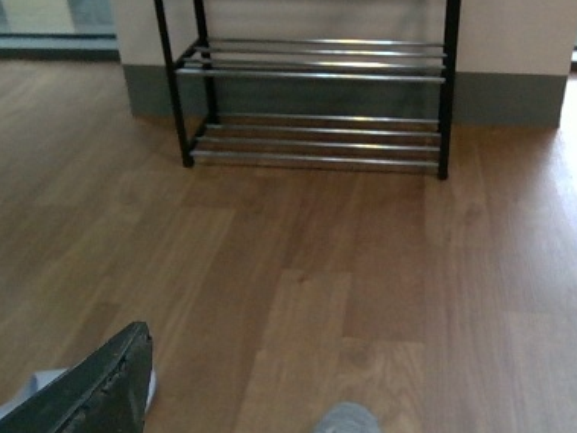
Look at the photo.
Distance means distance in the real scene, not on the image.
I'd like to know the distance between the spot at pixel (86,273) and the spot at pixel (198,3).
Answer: approx. 24.5 inches
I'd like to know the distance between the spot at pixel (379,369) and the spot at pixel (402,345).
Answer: approx. 1.9 inches
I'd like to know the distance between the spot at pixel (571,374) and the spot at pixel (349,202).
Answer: approx. 18.1 inches
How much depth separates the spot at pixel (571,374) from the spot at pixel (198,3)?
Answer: approx. 22.0 inches
